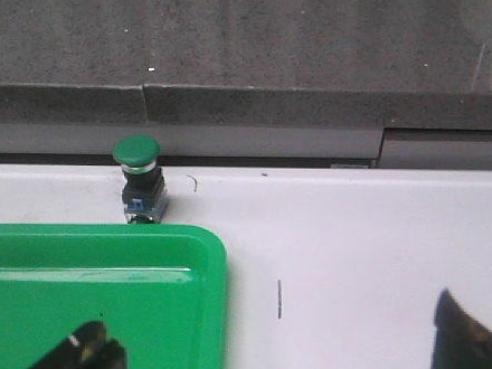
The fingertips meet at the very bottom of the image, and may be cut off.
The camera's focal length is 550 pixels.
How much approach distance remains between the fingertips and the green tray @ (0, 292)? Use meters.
The green tray @ (0, 292) is 0.29 meters ahead.
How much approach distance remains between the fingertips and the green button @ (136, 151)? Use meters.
The green button @ (136, 151) is 0.35 meters ahead.
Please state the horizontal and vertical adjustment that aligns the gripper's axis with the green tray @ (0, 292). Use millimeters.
You'd move 213 millimeters to the left and 146 millimeters down.
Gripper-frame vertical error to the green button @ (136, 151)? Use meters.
Shift 0.05 meters down.
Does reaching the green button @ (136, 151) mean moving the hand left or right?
Hmm, left.
